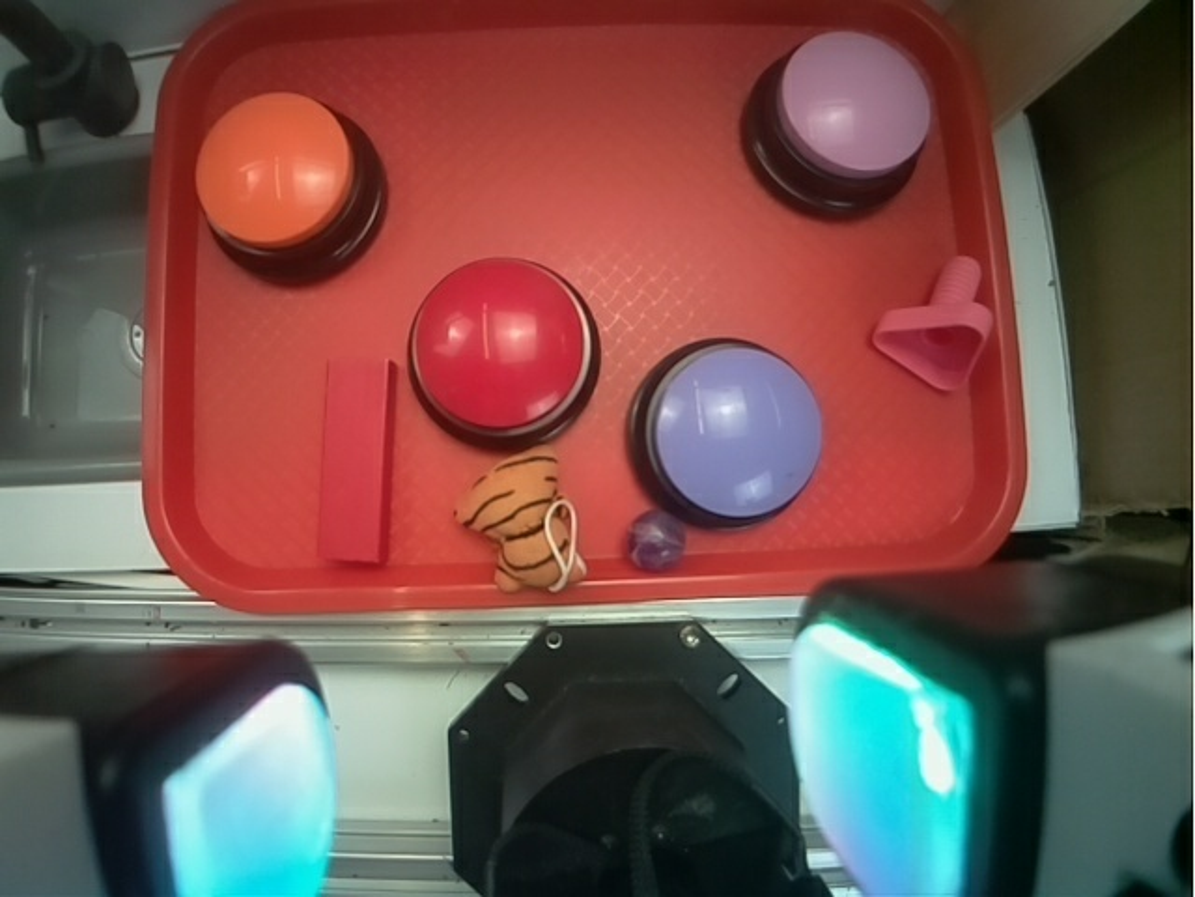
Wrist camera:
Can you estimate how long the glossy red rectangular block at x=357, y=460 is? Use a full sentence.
At its longest, the glossy red rectangular block at x=357, y=460 measures roughly 3.5 inches.
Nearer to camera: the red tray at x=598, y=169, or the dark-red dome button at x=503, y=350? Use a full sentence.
Comparing how far the red tray at x=598, y=169 and the dark-red dome button at x=503, y=350 are from the camera, the nearer is the dark-red dome button.
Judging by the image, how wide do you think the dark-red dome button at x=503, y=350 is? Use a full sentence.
The dark-red dome button at x=503, y=350 has a width of 3.0 inches.
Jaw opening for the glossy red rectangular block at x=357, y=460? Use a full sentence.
A grasp on the glossy red rectangular block at x=357, y=460 requires a jaw opening of about 1.2 inches.
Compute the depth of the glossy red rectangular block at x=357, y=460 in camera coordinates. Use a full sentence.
Measured from the camera, the glossy red rectangular block at x=357, y=460 is 10.6 inches away.
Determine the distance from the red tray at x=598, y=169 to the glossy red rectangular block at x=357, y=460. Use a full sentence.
The real-world distance between the red tray at x=598, y=169 and the glossy red rectangular block at x=357, y=460 is approximately 7.0 inches.
